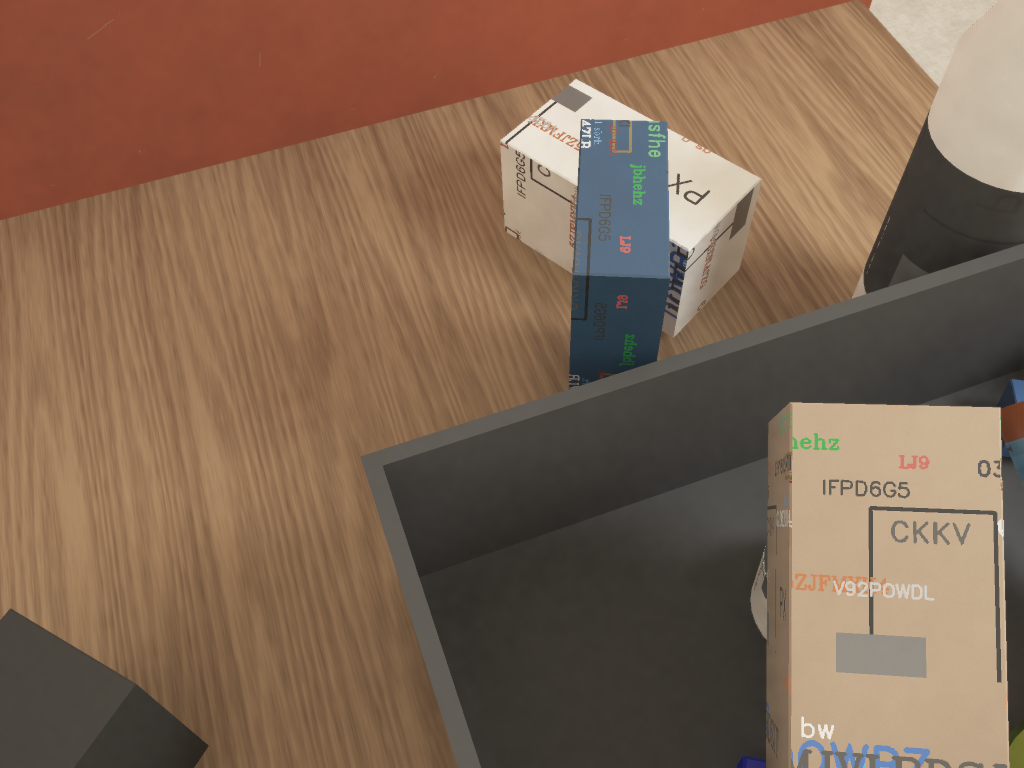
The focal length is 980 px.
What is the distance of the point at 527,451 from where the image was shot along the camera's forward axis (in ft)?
1.39

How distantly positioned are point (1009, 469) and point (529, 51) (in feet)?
1.32

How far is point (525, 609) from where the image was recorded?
0.48 m

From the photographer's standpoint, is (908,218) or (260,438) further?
(260,438)

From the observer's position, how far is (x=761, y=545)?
1.620ft

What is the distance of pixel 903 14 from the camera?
1842mm

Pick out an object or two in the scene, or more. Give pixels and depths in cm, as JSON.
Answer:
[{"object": "box", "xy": [619, 248], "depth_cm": 38.6}]

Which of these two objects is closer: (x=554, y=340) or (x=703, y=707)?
(x=703, y=707)

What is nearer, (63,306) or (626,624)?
(626,624)

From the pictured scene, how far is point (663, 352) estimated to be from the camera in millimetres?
565

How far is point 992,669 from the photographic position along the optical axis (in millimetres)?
326

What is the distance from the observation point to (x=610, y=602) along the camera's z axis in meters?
0.48

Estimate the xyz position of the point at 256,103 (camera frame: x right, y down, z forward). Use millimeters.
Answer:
(-165, -181, 633)

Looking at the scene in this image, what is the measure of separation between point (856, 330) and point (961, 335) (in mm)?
80

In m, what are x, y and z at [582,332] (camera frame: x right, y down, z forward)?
(0.030, -0.022, 0.411)

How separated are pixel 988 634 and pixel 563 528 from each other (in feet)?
0.72

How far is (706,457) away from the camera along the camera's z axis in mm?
495

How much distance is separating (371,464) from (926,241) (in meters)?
0.28
